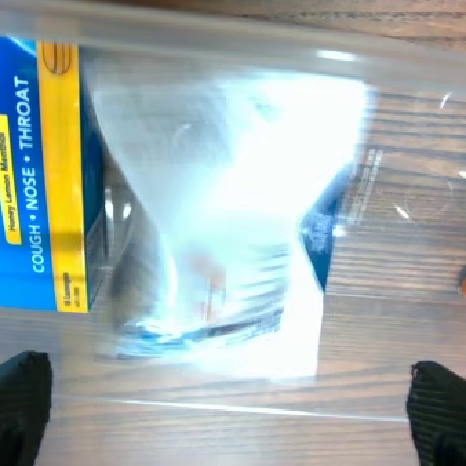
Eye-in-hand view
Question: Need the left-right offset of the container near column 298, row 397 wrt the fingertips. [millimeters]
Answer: right by 42

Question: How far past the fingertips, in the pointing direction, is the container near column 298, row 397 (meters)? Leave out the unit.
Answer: 0.12

